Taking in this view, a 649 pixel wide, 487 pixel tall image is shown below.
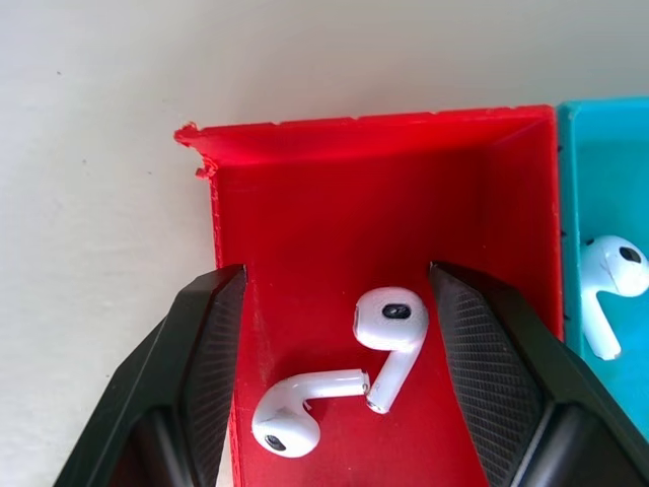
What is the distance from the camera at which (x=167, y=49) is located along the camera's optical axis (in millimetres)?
117

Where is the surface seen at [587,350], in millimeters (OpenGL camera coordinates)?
(79, -31, -116)

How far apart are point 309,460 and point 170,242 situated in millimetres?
78

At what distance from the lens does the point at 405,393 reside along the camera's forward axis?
0.388ft

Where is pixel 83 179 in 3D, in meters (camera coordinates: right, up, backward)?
(-0.071, 0.020, -0.120)

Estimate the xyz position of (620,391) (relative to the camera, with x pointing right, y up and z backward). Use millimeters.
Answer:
(90, -44, -118)

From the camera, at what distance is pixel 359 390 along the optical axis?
11.2cm

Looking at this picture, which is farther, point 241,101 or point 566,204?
point 241,101

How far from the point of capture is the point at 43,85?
11.9 centimetres

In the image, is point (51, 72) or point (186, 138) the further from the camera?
point (51, 72)

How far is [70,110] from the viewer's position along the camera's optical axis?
0.391 ft

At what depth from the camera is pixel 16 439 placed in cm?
12.7

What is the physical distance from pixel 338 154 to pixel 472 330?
0.06 m

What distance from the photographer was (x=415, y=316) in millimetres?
102

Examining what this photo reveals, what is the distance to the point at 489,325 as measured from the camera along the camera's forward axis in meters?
0.07

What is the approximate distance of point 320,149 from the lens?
101 mm

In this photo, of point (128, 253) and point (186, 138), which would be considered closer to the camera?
point (186, 138)

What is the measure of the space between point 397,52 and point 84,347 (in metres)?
0.13

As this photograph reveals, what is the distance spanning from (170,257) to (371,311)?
62 mm

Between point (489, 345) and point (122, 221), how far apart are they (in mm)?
106

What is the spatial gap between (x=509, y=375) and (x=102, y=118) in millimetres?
125
